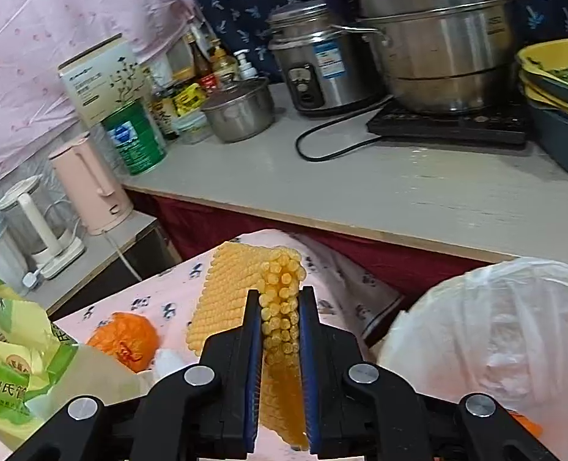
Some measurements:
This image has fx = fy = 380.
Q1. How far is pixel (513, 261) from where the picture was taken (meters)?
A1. 0.342 meters

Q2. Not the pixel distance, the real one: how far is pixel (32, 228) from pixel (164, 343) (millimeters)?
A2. 599 millimeters

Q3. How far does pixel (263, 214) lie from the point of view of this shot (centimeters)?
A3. 60.7 centimeters

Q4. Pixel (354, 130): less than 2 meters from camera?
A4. yes

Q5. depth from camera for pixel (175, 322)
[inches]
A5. 19.7 inches

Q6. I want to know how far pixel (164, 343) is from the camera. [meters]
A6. 0.472 meters

